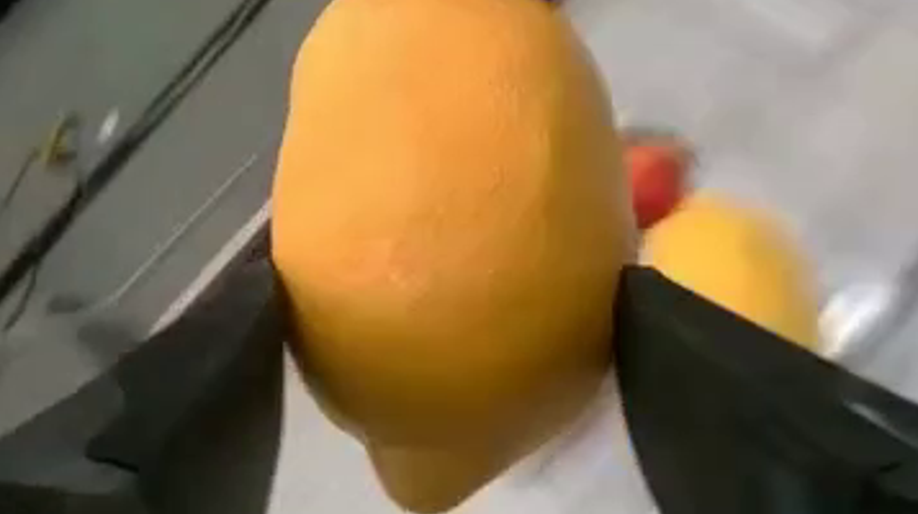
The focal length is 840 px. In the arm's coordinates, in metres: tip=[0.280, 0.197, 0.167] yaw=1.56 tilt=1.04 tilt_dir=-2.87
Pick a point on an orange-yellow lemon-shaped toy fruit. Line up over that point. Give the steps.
Orange-yellow lemon-shaped toy fruit: pixel (448, 232)
Where the gripper would land: (450, 310)
Offset right in the image ~ 0.007 m
Offset up in the image ~ 0.000 m
Image right, in the arm's axes = (cos(yaw), sin(yaw)) = (cos(1.56), sin(1.56)) = (0.011, 1.000)
Image up, in the arm's axes = (-sin(yaw), cos(yaw)) = (-1.000, 0.011)
Move = offset right * image right + offset up * image up = 0.007 * (0.011, 1.000) + 0.000 * (-1.000, 0.011) = (0.000, 0.007) m
Goal = tip + move = (0.280, 0.197) + (0.000, 0.007) = (0.280, 0.204) m
Distance to move = sqrt(0.000**2 + 0.007**2) = 0.007 m
Lined up before the move (within 0.02 m)? 0.007 < 0.02, so yes
